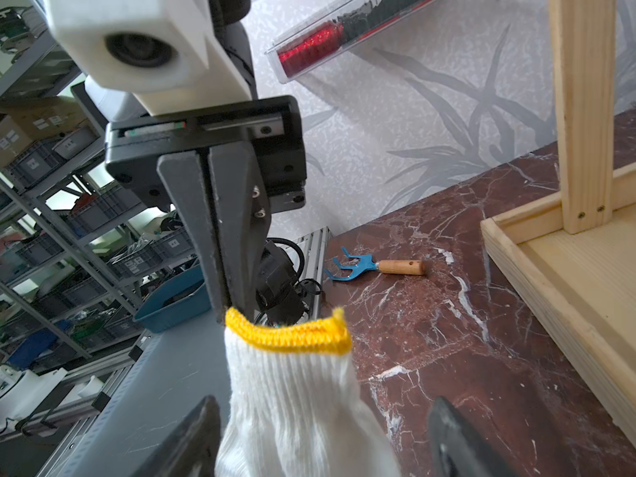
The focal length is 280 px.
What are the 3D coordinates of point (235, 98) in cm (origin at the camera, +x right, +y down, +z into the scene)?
(-4.2, -6.6, 14.8)

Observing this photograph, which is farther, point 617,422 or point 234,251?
point 617,422

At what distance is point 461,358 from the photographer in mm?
321

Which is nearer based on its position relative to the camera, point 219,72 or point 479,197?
point 219,72

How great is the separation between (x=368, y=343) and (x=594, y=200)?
0.331 meters

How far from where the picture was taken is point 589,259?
0.334 meters

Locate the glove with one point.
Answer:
(298,398)

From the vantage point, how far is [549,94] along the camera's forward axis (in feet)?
1.913

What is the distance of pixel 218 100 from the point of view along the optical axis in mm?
147

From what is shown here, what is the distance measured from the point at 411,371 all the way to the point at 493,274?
6.93 inches

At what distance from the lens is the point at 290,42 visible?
505mm

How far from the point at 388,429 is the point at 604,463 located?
0.563ft

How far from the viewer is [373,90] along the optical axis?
24.36 inches

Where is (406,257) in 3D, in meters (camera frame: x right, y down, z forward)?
(0.160, 0.032, 0.512)

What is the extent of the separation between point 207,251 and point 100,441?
622 millimetres

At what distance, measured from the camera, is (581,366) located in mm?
245

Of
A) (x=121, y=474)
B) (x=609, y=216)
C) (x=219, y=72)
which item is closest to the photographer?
(x=219, y=72)

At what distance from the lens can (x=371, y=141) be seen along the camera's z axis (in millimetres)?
666
